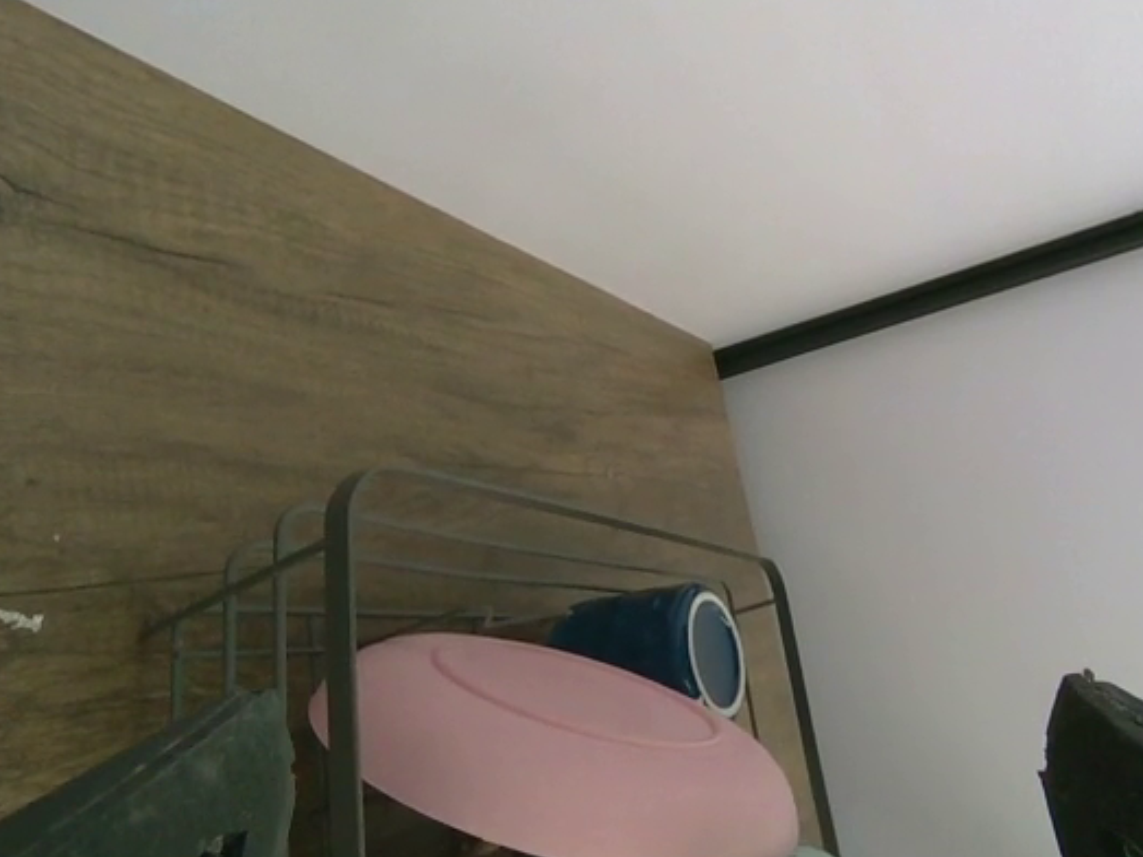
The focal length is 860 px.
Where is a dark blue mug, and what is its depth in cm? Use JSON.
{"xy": [676, 637], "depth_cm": 47.1}
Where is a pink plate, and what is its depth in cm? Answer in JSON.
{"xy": [554, 755], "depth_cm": 28.2}
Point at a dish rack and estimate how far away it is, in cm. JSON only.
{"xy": [446, 549], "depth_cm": 46.5}
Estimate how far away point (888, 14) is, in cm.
45.4
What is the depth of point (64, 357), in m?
0.30
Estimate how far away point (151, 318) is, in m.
0.34
